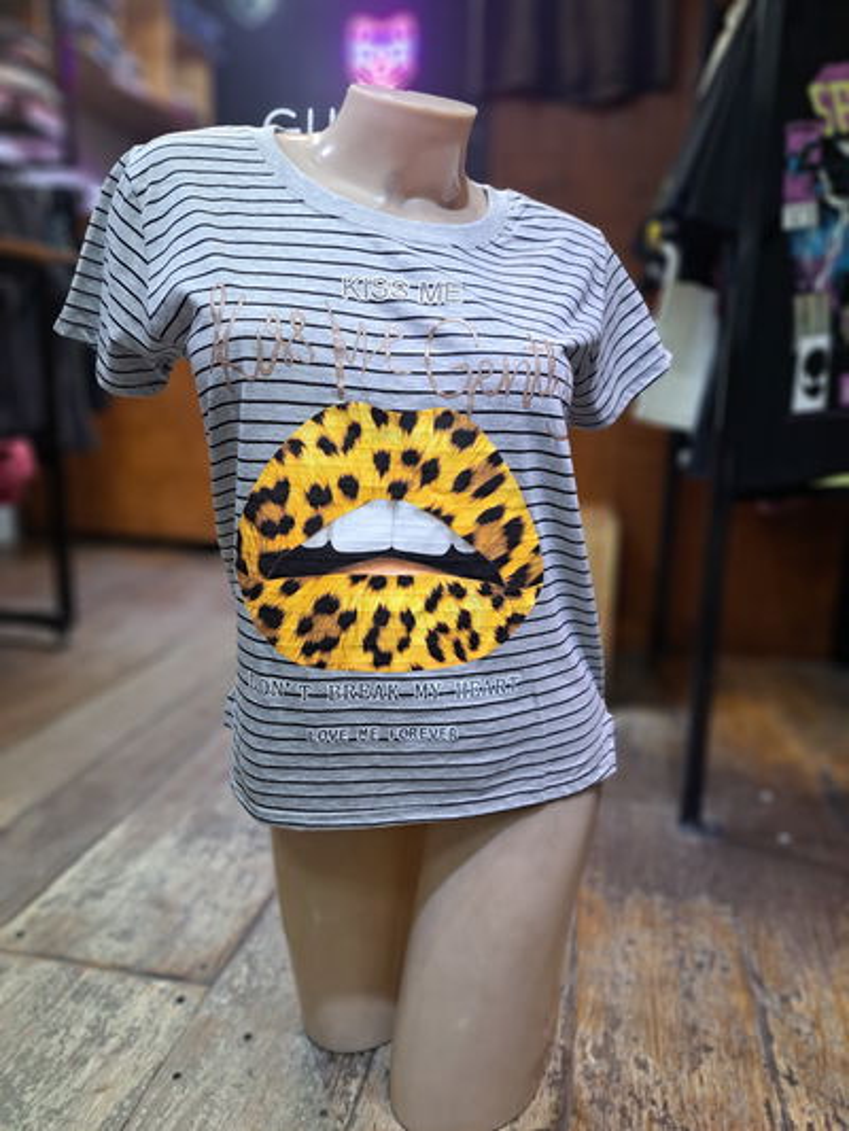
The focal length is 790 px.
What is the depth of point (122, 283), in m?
0.566
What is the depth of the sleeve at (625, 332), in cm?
77.5
